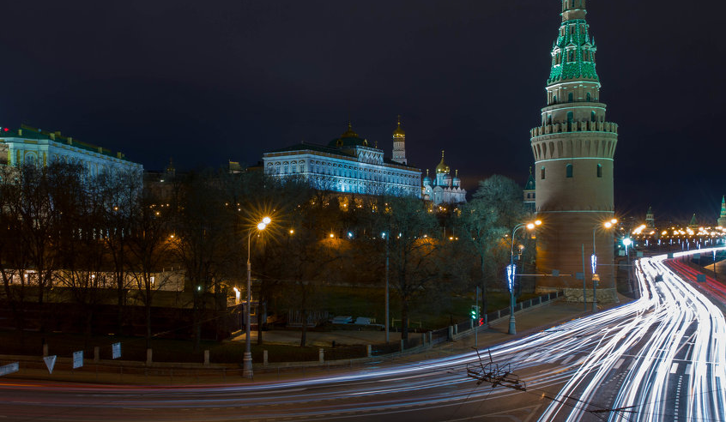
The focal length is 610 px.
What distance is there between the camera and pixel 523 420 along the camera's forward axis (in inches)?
822

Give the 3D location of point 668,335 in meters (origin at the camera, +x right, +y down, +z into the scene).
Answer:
(19.24, 7.86, 39.82)

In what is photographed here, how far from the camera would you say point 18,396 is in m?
24.1

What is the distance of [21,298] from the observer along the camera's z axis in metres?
36.7

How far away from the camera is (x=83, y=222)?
4520cm

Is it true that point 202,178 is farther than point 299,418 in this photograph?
Yes

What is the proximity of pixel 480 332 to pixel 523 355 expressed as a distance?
10005mm

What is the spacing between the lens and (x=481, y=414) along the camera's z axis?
21.6 m

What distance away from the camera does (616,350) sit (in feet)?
114

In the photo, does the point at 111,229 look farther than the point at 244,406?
Yes

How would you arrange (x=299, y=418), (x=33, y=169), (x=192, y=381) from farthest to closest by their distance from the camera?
(x=33, y=169) → (x=192, y=381) → (x=299, y=418)

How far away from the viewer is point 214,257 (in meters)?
39.1

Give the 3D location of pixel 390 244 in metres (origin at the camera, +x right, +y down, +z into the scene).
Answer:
(1.92, 2.31, 42.94)

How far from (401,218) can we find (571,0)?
1376 inches

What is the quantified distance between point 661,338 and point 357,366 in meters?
19.8

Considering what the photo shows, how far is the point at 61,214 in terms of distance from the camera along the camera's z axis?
44.8 meters

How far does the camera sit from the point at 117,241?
1777 inches

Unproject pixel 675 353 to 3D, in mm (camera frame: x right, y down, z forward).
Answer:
(16509, 7533, 33385)

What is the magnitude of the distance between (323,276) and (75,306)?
17980 mm

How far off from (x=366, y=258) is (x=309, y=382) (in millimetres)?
23781

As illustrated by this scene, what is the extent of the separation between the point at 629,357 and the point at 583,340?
6010mm

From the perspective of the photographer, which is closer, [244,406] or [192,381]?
[244,406]

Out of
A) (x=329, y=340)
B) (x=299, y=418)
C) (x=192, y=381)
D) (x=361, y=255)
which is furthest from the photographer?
(x=361, y=255)
